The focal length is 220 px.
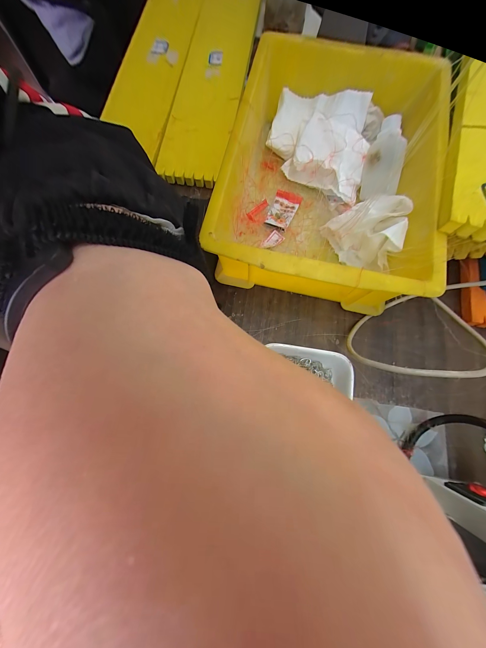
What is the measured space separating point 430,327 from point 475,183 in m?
0.126

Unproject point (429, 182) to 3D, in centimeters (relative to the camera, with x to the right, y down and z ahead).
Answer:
(15.3, -11.6, 18.2)

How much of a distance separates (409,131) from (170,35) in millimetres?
413

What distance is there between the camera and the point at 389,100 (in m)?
0.230

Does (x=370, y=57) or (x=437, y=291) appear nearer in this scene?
(x=437, y=291)

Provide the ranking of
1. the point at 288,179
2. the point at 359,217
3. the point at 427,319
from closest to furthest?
the point at 359,217
the point at 427,319
the point at 288,179

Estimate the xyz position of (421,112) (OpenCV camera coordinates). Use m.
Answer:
(0.182, -0.215, 0.226)

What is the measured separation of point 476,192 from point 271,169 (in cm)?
19.2

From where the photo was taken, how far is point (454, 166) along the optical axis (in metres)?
0.168

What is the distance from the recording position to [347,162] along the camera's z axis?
0.239 metres

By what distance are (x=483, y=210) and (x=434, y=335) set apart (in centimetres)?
11.8

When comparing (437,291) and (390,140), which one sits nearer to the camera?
(437,291)

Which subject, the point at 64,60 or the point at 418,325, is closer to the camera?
the point at 418,325

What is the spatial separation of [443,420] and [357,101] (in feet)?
1.057

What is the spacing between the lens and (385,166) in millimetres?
224

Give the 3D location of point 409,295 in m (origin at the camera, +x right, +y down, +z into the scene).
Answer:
(0.117, -0.020, 0.156)

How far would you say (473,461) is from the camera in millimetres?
195

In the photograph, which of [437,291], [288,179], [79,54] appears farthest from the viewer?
[79,54]

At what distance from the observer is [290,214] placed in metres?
0.244

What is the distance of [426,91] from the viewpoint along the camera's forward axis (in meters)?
0.210

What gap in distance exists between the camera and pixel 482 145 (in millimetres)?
169

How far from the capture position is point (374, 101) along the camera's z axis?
236 mm

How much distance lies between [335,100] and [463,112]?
0.410ft
